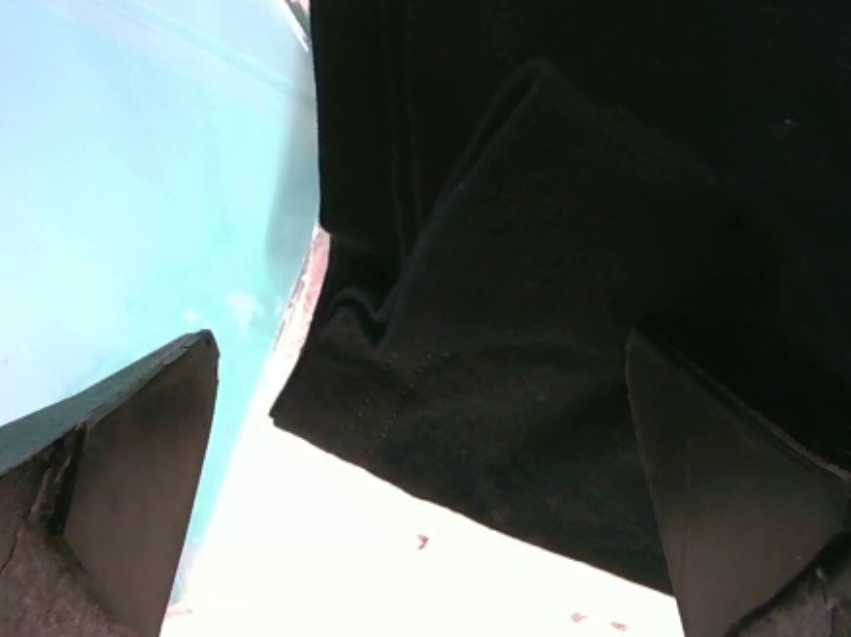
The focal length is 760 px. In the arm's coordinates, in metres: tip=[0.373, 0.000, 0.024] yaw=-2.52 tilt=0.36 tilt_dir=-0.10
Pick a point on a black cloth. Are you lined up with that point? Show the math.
Black cloth: at (671, 53)
Where the gripper would land: (423, 344)
Error right in the picture ~ 0.036 m
Error up in the picture ~ 0.061 m
Picture right, in the arm's axes = (cos(yaw), sin(yaw)) = (cos(-2.52), sin(-2.52)) = (-0.813, -0.582)
Picture up, in the arm's axes = (-sin(yaw), cos(yaw)) = (0.582, -0.813)
Move = error right * picture right + error up * picture up = 0.036 * (-0.813, -0.582) + 0.061 * (0.582, -0.813) = (0.006, -0.071) m
New position = tip + move = (0.373, 0.000) + (0.006, -0.071) = (0.379, -0.071) m
Length of the move = sqrt(0.006**2 + (-0.071)**2) = 0.071 m
Lined up (within 0.02 m)? 0.071 >= 0.02, so no
